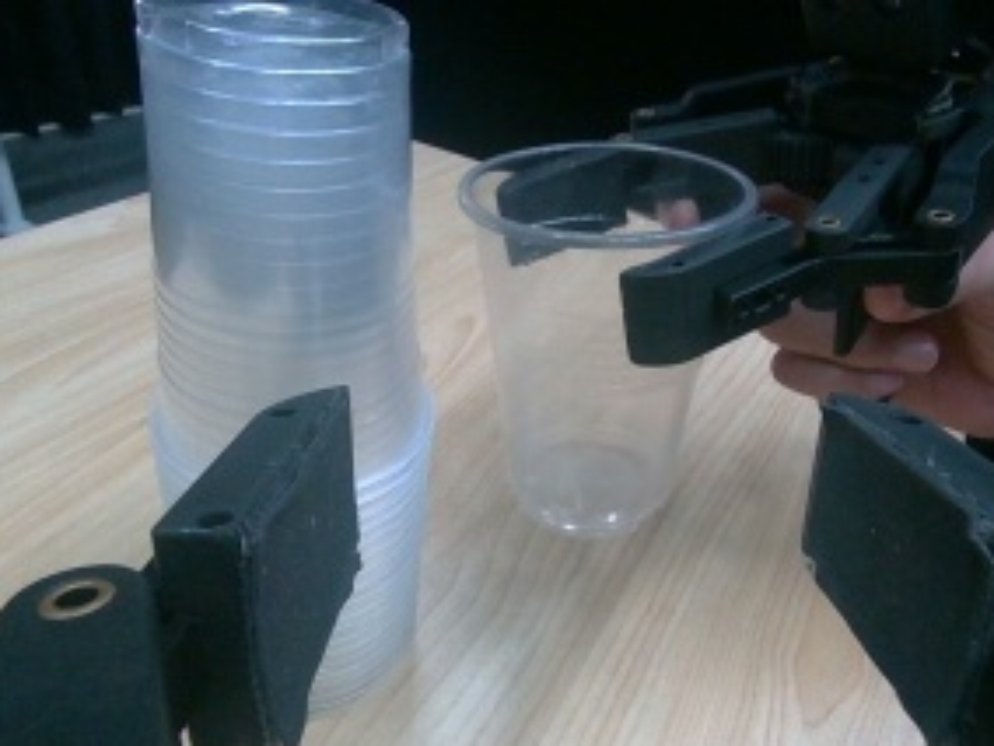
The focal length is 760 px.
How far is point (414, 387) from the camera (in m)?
0.191
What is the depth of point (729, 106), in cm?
23.6
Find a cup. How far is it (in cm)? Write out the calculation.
Location: (582, 208)
Edge pixels: (607, 141), (607, 534)
Span in the image = 534 - 141 = 393 px
Real span ≈ 11.2 cm
Depth = focal length · real span / span in the image = 760 · 11.2 / 393 = 21.7 cm
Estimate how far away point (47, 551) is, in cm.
26.3
